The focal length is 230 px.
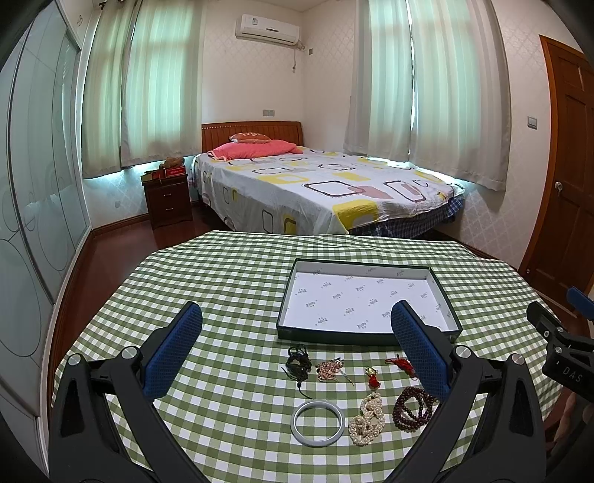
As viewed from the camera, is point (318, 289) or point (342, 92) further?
point (342, 92)

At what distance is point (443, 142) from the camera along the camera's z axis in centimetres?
143.4

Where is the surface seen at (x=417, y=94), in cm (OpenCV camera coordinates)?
(103.0, -124.6, 147.0)

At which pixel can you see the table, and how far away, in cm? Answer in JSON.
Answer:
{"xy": [223, 282], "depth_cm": 49.4}

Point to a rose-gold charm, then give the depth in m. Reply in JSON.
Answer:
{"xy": [330, 368], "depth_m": 0.304}

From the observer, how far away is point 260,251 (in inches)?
24.49

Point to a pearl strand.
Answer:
(368, 417)

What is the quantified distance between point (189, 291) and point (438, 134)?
76.96 inches

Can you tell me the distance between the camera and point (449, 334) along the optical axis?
0.310m

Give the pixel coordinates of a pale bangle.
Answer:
[318,423]

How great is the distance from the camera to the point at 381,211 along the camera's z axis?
0.859m

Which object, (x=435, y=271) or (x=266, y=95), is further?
(x=266, y=95)

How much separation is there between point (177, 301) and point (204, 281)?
3.40 inches

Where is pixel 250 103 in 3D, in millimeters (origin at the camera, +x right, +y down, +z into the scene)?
(-581, -1684, 2419)

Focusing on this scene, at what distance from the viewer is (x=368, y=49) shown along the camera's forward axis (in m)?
1.620

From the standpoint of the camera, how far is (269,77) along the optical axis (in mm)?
2395

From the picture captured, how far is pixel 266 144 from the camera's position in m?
2.248

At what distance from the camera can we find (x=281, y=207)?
955mm

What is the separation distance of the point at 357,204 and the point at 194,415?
0.774m

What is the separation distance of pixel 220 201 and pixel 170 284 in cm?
121.8

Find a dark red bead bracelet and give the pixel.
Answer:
(410, 408)

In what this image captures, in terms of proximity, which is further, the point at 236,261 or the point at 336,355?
the point at 236,261

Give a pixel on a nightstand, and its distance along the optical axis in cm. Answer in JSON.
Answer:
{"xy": [166, 200], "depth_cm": 191.6}
